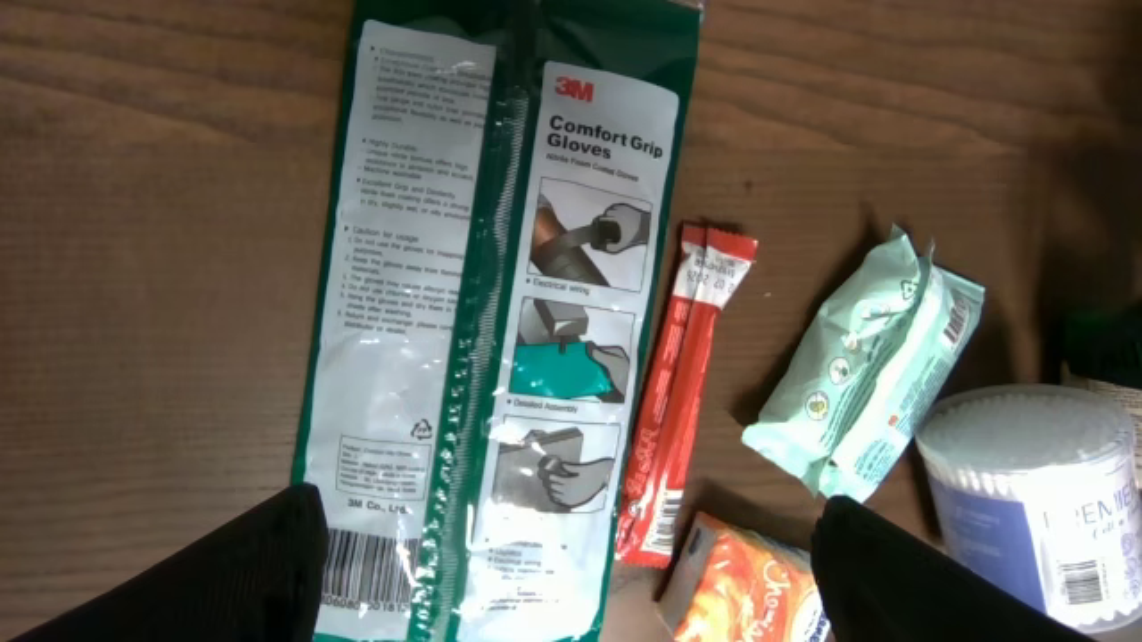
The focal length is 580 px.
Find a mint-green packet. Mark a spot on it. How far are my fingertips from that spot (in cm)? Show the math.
Where the fingertips would meet: at (570, 526), depth ≈ 9.5 cm
Mint-green packet: at (894, 323), depth ≈ 26.0 cm
Forward = object depth - fingertip depth = 26.0 - 9.5 = 16.5 cm
Right of the fingertips ≈ 14.4 cm
Down from the fingertips ≈ -3.3 cm
Straight-line distance = √(forward² + right² + down²) = √(16.5² + 14.4² + (-3.3)²) = 22.1 cm
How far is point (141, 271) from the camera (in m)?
0.214
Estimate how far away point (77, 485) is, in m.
0.214
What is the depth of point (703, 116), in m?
0.259
